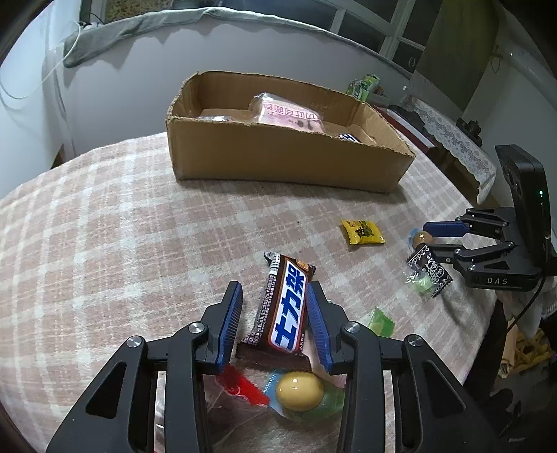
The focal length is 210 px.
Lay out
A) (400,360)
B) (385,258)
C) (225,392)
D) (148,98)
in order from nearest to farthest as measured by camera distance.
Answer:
(400,360) < (225,392) < (385,258) < (148,98)

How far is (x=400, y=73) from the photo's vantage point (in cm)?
75.5

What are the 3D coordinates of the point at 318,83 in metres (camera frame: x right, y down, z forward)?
(0.170, -0.579, 0.684)

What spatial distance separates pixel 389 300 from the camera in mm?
152

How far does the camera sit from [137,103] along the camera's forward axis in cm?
44.5

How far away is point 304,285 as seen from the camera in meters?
0.13

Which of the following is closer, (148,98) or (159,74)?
(159,74)

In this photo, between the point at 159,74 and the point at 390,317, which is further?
the point at 159,74

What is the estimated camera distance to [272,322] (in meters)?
0.10

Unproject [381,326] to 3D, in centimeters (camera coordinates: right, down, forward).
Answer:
(7.8, 6.9, 13.3)

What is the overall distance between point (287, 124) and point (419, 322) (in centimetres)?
23.2

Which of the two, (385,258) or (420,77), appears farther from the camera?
(420,77)

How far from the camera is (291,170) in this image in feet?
0.63

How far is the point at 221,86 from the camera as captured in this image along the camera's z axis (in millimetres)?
244

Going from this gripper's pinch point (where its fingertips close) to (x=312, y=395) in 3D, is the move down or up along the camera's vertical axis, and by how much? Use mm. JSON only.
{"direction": "down", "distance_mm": 54}

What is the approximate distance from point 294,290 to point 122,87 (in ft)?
2.18

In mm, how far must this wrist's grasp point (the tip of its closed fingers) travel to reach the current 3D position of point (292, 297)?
17

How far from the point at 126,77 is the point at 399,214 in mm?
696

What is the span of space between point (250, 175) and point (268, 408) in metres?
0.18

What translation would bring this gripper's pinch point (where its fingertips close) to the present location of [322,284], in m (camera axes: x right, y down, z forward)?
(0.035, 0.004, 0.021)

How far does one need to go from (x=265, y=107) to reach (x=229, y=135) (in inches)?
3.63

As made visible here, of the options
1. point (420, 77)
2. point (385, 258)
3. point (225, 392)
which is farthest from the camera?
point (420, 77)

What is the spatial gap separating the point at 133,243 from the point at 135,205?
0.130ft

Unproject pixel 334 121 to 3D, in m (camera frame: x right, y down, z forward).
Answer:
(0.099, -0.181, 0.311)

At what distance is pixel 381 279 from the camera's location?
163 mm

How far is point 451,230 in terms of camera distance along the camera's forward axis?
0.591ft

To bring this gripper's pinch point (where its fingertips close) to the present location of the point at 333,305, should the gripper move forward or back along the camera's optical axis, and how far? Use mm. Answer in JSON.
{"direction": "back", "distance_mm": 35}
